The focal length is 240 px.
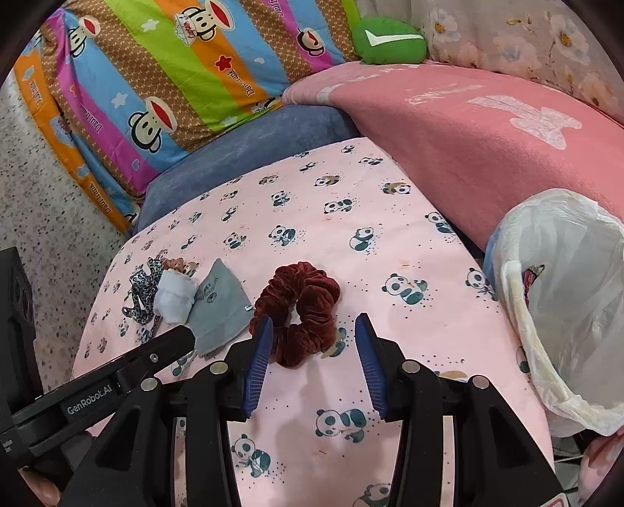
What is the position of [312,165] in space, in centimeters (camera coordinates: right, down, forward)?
(-0.3, -15.9, 37.6)

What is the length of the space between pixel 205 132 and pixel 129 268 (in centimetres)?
66.9

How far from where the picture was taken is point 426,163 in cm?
42.5

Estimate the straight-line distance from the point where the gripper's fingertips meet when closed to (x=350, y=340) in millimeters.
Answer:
57

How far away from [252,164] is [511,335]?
2.127 feet

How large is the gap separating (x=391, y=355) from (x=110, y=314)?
460 millimetres

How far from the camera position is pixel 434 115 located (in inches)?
13.03

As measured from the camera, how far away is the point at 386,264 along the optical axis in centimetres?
20.9

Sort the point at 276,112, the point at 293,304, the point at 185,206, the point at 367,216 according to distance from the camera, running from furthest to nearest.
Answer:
the point at 276,112 → the point at 185,206 → the point at 367,216 → the point at 293,304

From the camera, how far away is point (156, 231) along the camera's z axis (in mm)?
444

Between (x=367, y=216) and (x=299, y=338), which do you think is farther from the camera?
(x=367, y=216)

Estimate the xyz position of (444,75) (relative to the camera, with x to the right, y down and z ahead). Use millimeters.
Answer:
(405, -580, 496)

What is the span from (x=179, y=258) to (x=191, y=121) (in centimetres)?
74.6

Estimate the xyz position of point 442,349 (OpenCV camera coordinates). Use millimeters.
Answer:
(91, 61, 145)

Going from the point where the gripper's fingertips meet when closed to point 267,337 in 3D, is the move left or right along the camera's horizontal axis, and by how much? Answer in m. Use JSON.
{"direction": "left", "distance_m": 0.023}

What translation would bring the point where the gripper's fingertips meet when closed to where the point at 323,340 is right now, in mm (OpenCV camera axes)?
(6, 21, 42)

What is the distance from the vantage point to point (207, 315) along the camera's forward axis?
227 millimetres

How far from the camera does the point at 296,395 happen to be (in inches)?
6.23

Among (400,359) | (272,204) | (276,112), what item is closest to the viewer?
(400,359)

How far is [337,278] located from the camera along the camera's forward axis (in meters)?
0.215

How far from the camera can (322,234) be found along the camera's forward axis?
25.8 centimetres

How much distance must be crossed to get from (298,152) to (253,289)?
52.6cm

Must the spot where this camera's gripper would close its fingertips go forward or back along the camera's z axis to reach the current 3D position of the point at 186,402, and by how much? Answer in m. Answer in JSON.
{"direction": "back", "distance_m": 0.066}

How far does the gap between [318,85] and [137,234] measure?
0.752 m

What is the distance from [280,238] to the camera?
0.277 meters

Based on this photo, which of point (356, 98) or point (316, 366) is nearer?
point (316, 366)

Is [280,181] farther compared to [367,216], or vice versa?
[280,181]
